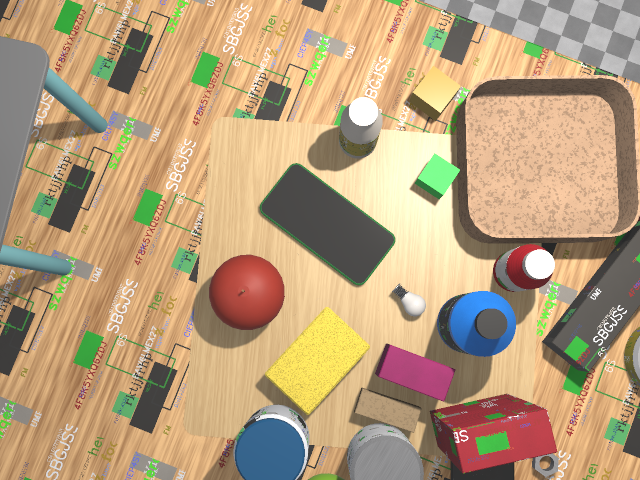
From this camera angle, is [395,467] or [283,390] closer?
[395,467]

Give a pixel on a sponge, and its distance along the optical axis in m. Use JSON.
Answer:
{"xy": [317, 360], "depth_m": 0.911}

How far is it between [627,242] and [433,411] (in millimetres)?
287

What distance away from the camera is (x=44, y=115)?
0.973 metres

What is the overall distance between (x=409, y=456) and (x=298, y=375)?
0.514ft

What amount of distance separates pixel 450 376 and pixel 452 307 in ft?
0.258

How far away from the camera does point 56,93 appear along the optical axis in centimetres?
80.5

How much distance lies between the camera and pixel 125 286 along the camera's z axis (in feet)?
3.126

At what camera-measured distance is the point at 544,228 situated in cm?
95.4

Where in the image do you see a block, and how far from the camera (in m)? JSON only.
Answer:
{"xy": [434, 93], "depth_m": 0.934}

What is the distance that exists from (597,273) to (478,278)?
0.440 feet

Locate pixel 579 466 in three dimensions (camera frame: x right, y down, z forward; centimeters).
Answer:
(29.3, 25.6, 93.1)

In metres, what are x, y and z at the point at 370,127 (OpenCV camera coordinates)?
(0.052, -0.117, 0.856)

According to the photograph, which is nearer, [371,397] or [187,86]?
[371,397]

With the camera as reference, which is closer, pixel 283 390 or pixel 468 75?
pixel 283 390

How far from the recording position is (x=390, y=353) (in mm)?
886

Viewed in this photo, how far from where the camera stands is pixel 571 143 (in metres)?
0.964

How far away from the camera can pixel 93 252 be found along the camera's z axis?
37.67 inches

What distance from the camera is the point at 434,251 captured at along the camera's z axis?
3.134ft
